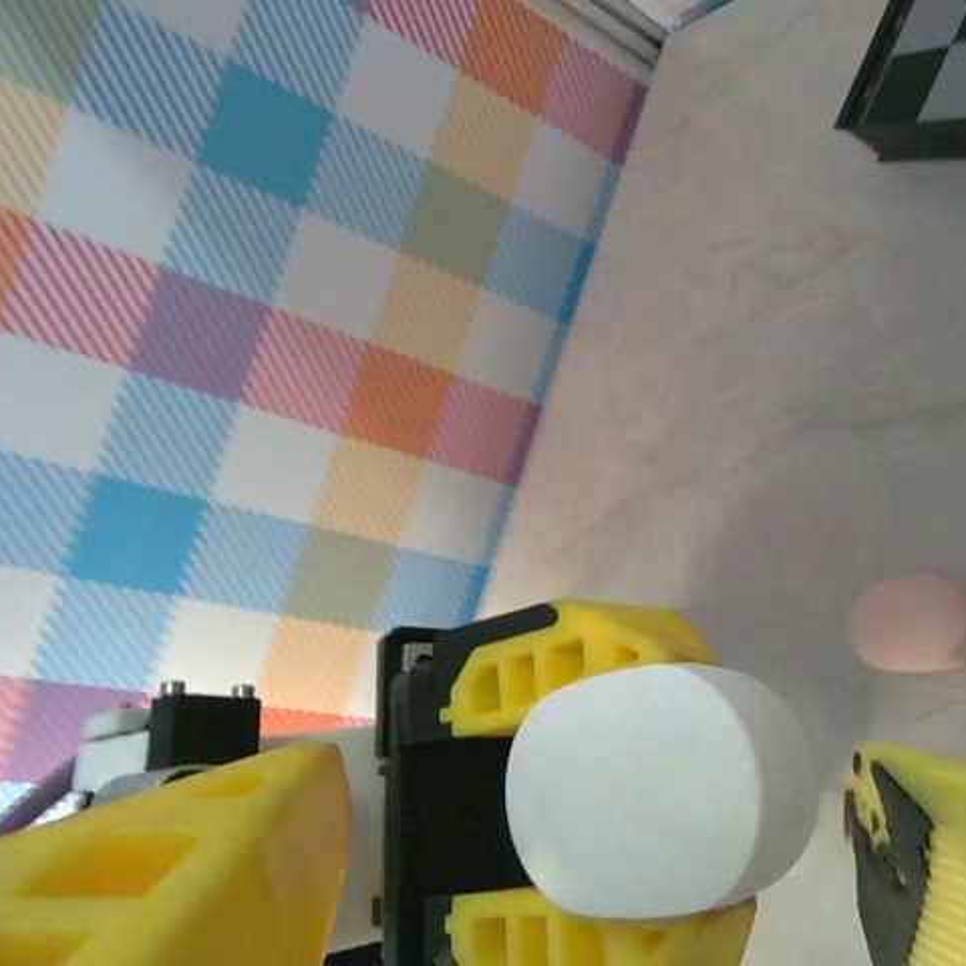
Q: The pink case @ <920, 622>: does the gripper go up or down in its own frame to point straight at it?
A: Shift down.
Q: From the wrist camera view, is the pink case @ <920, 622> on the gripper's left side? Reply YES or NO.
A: NO
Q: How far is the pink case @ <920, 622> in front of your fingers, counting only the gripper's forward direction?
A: 21.6 cm or so.
